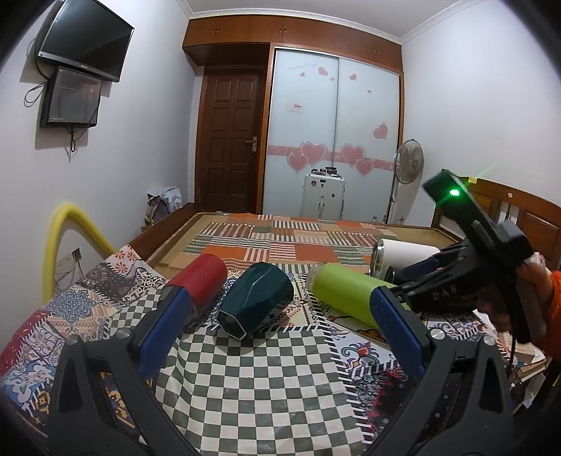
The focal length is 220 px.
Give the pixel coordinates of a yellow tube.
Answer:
(71,212)

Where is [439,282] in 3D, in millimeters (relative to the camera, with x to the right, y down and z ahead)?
(131, 47, 138)

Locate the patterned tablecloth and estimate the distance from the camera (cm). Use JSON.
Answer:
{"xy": [245, 368], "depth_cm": 18.8}

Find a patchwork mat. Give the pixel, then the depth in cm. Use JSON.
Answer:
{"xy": [281, 239], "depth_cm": 106.1}

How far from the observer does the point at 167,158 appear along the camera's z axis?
199.1 centimetres

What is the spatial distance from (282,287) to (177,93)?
8.344 ft

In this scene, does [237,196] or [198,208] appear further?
[237,196]

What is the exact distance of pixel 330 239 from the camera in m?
1.115

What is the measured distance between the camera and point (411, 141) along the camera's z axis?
1593 mm

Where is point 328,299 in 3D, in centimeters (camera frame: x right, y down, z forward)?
(6.8, 10.3, 28.8)

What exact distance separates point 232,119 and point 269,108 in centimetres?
80.1

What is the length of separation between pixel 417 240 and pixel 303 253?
85.0 centimetres

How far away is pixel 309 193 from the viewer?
1.878m

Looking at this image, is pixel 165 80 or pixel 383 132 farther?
pixel 383 132

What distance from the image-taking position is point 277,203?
7.433 ft

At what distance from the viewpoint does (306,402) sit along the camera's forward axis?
150 millimetres

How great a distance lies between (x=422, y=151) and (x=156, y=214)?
251.2cm

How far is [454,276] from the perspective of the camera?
0.128 m

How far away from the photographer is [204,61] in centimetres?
208.1

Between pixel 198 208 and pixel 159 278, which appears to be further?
pixel 198 208
